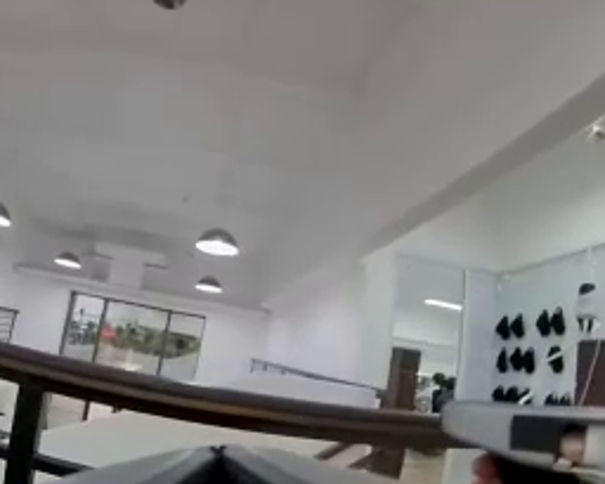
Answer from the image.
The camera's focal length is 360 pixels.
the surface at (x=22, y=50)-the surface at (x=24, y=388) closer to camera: the surface at (x=24, y=388)
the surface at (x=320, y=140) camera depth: 3.87 m
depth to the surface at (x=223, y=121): 3.56 m
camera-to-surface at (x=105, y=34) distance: 2.43 m
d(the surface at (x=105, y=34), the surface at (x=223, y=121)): 1.45 m
